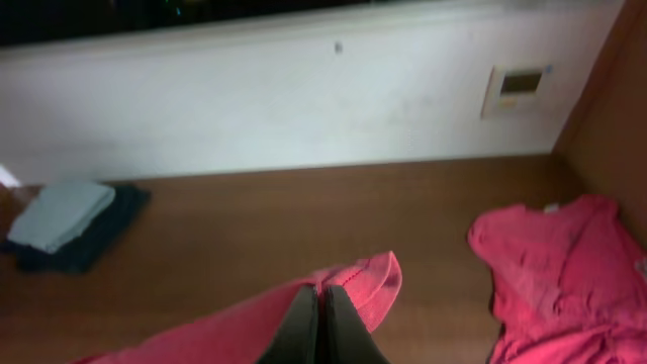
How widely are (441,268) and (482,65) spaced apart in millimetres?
451

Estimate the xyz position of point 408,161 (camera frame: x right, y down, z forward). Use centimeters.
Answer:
(24.6, -5.6, 91.6)

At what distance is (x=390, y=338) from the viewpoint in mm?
581

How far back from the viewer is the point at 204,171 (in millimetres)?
967

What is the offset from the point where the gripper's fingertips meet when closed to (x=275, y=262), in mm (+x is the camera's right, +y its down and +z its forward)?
(-99, 144, 630)

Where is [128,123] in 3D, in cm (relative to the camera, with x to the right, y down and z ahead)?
(-50.2, -15.1, 85.5)

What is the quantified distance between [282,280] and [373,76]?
49.3 centimetres

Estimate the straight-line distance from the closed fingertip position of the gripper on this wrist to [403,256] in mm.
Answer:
643

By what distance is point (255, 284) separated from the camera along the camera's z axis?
0.688 m

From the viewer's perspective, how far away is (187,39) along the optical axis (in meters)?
0.700

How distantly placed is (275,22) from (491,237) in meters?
0.647

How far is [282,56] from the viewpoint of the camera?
718 mm

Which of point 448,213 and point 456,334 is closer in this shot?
point 456,334

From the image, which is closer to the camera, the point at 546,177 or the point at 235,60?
the point at 235,60

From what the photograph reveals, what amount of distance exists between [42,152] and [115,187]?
0.261m

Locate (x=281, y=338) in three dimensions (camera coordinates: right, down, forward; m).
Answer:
(-0.007, 0.030, 0.062)

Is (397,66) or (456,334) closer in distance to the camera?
(456,334)

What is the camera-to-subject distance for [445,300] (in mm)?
619

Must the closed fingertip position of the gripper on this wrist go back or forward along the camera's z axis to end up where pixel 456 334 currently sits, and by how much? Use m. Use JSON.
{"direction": "forward", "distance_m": 0.479}

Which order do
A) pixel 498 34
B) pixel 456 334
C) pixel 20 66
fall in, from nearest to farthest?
1. pixel 456 334
2. pixel 498 34
3. pixel 20 66

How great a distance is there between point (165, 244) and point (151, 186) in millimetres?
243

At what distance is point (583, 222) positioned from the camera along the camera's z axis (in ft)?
2.307

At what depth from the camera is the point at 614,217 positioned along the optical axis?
68.8 centimetres

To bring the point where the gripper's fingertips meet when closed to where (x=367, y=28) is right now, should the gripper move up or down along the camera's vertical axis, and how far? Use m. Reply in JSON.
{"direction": "up", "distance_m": 0.349}

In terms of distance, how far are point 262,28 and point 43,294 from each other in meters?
0.759

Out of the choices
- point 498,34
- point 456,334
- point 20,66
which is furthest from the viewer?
point 20,66

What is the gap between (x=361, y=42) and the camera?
692 millimetres
